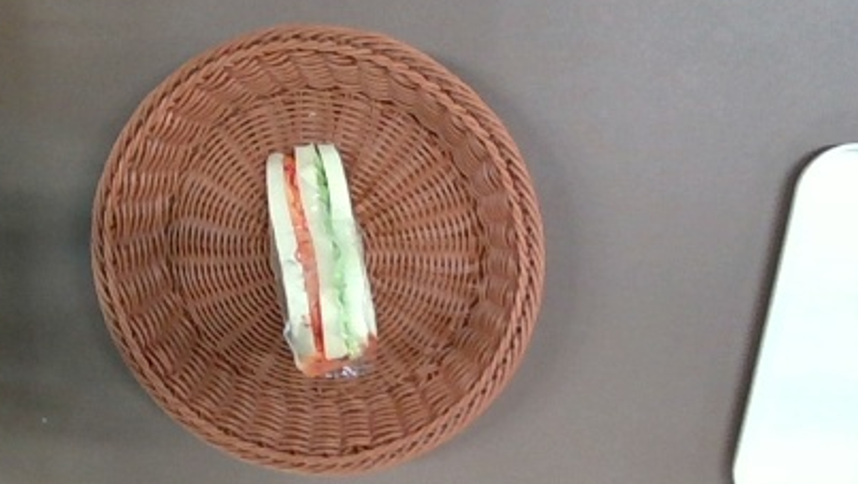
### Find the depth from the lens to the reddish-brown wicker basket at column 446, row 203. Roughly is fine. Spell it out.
fifty-five centimetres

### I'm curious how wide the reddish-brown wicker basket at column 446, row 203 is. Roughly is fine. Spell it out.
twenty-nine centimetres

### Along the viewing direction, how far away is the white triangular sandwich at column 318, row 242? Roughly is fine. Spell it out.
fifty centimetres

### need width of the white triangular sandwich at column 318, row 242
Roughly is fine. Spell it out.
five centimetres

